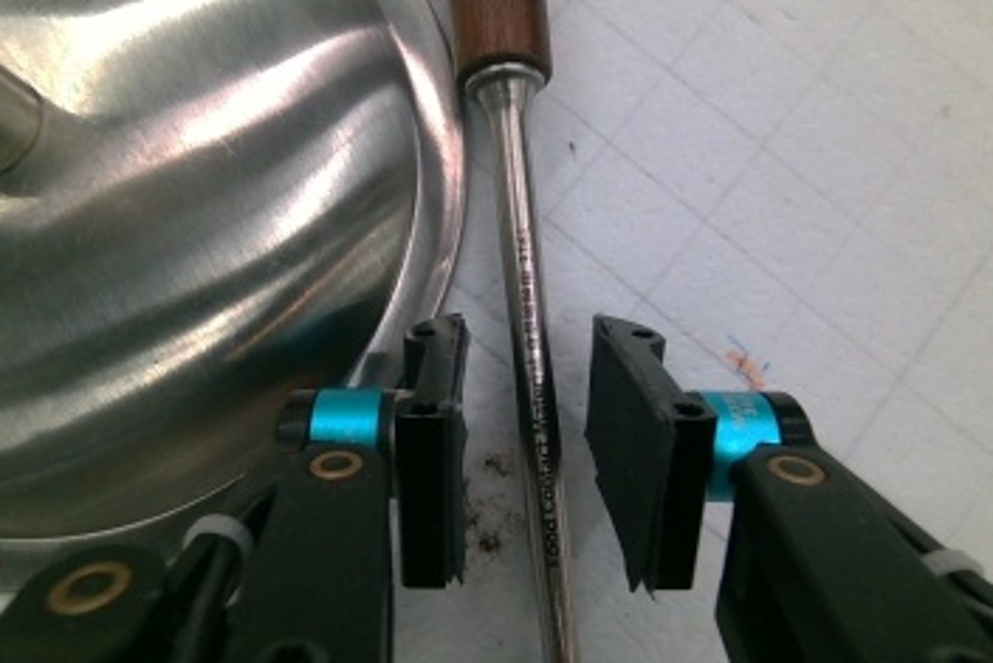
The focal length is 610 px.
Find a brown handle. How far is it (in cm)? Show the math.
Location: (503, 35)
Opposite edges: (459, 42), (549, 39)
Size in pixels = √((549 − 459)² + (42 − 39)²) = 90 px
Actual size ≈ 1.6 cm
Depth = focal length × actual size ÷ size in pixels = 610 × 1.6 ÷ 90 = 10.8 cm
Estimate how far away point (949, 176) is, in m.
0.12
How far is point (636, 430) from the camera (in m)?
0.08
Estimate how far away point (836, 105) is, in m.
0.12
